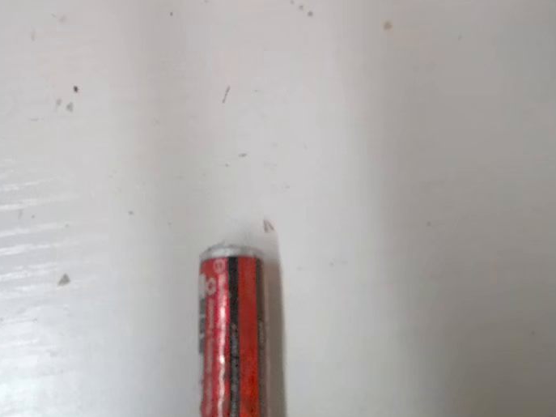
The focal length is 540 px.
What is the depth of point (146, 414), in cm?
10.4
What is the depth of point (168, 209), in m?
0.118
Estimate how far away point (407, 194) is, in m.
0.117
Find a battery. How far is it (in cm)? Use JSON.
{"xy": [231, 265], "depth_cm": 10.4}
